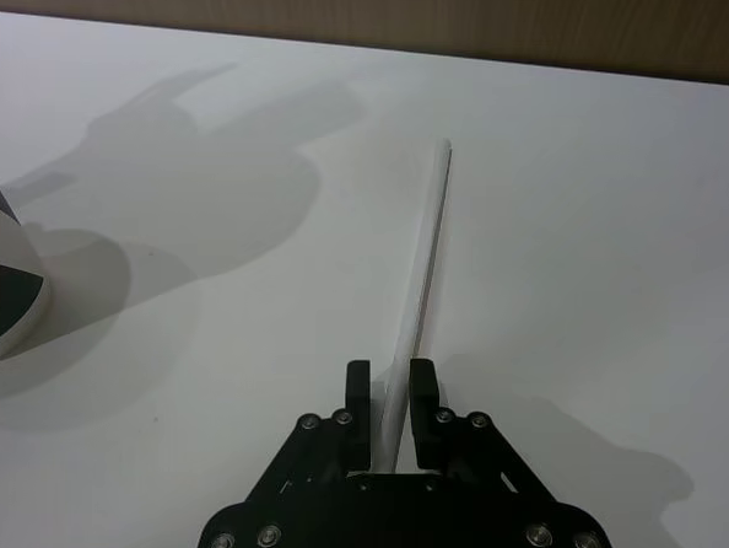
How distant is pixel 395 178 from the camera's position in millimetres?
257

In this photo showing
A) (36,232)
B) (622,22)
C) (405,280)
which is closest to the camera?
(405,280)

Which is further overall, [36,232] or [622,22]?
[622,22]

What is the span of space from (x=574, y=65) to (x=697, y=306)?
0.640 ft

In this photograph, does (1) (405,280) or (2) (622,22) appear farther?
(2) (622,22)

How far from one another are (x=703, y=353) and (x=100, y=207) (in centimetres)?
28.7

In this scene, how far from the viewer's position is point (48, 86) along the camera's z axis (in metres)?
0.341

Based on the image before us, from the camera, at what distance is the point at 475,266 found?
218 millimetres

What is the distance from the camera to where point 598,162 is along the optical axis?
0.259m

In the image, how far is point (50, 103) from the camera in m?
0.326

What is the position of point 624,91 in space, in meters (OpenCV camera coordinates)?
(0.160, -0.113, 0.298)

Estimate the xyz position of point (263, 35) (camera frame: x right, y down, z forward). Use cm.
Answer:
(-8.1, -19.1, 38.2)

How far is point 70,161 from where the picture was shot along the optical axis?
281 mm

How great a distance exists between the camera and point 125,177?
0.268m

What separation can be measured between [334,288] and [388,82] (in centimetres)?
17.3

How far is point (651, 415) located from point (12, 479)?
0.225m

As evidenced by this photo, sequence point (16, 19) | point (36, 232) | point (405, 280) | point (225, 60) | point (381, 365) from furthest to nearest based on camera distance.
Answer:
1. point (16, 19)
2. point (225, 60)
3. point (36, 232)
4. point (405, 280)
5. point (381, 365)

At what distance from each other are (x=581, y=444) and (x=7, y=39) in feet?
1.671

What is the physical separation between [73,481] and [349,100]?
25.1cm

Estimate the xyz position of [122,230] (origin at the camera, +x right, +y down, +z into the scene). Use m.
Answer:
(-0.122, -0.022, 0.240)

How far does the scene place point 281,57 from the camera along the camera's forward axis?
35.1 cm

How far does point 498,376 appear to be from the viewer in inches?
7.20

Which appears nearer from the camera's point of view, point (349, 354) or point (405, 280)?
point (349, 354)
